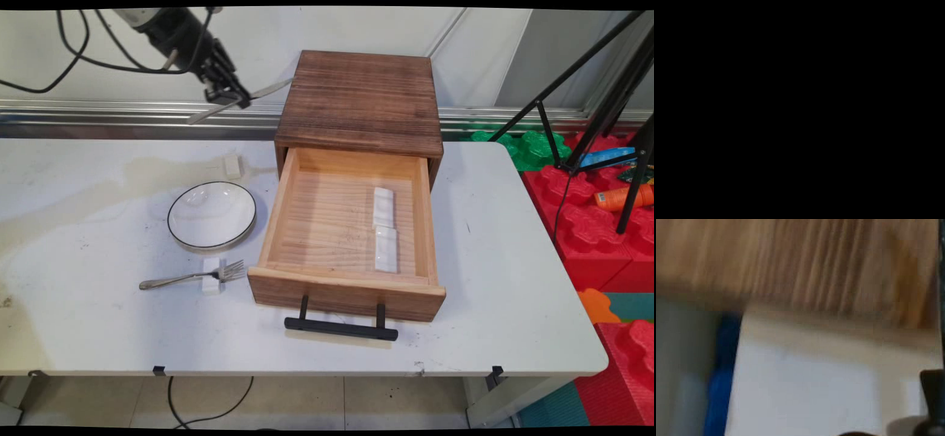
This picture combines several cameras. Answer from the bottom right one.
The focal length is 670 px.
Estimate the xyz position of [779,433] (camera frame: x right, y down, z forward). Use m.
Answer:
(-0.014, 0.074, 0.475)

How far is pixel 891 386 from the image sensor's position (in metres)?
0.454

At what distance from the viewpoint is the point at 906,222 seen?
337mm

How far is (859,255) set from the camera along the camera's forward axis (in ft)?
1.123

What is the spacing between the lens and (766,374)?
486mm

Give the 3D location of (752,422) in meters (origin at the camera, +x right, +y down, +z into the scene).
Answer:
(-0.033, 0.067, 0.483)

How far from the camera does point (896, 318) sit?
0.333 metres

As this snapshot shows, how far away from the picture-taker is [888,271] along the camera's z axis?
1.104ft

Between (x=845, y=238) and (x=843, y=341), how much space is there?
137mm

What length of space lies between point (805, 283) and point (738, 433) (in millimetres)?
173

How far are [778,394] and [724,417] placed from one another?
257 mm

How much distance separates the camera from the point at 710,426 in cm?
73.8

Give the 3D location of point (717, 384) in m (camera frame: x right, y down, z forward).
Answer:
(-0.085, 0.059, 0.703)

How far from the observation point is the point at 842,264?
34.5 centimetres

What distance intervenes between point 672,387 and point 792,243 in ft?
1.230

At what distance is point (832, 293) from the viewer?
0.344m

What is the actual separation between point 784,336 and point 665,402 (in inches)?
9.29
